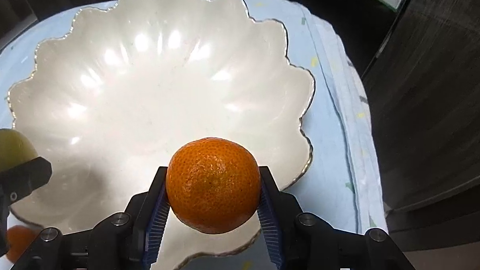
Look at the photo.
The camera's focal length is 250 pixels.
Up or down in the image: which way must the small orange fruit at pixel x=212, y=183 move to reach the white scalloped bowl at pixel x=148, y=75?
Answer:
up
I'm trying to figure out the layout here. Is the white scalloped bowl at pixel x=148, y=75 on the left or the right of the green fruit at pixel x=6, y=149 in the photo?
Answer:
right
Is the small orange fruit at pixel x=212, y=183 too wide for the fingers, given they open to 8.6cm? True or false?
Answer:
false
